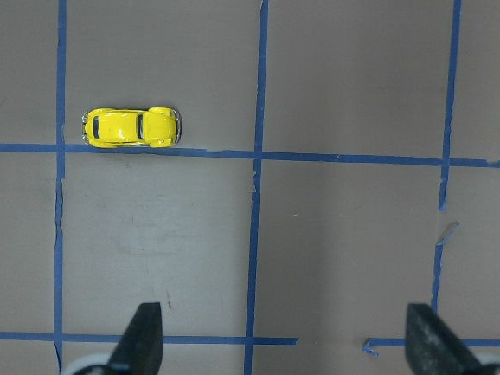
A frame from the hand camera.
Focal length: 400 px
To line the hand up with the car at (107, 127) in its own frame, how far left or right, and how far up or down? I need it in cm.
Left by 17.5 cm, up by 7.0 cm.
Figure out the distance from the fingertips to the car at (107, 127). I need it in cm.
35.6 cm.
